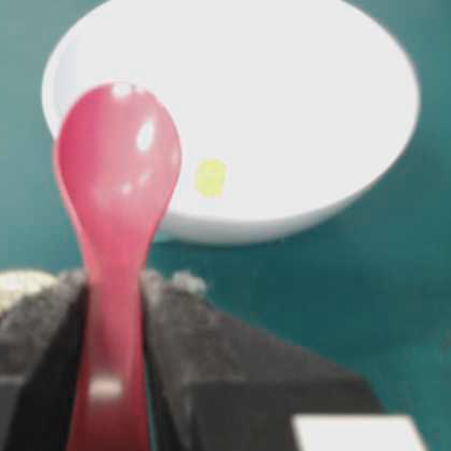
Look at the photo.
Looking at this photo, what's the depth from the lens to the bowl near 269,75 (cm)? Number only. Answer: 35.2
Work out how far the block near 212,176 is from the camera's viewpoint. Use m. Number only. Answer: 0.313
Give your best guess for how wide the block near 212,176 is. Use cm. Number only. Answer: 1.2
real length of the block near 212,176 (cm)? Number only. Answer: 1.8
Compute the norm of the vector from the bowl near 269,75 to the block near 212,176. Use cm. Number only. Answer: 7.7
